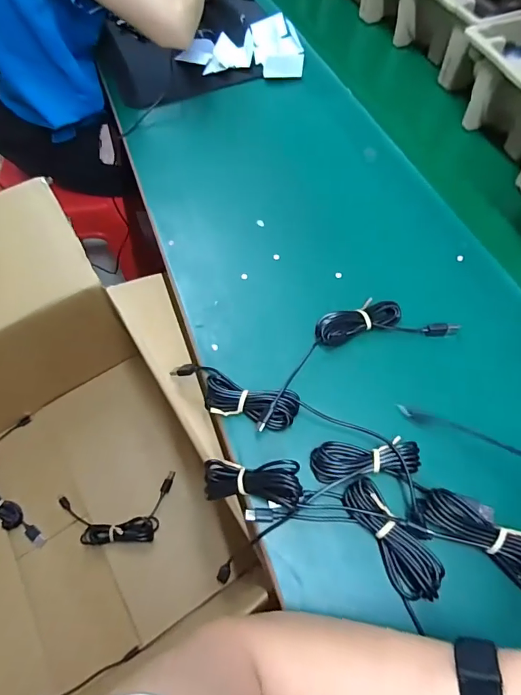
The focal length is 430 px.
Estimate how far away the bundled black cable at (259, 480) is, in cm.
36.6
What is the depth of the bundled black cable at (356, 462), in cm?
36.4
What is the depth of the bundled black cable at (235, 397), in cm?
41.3
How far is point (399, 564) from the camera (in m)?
0.327
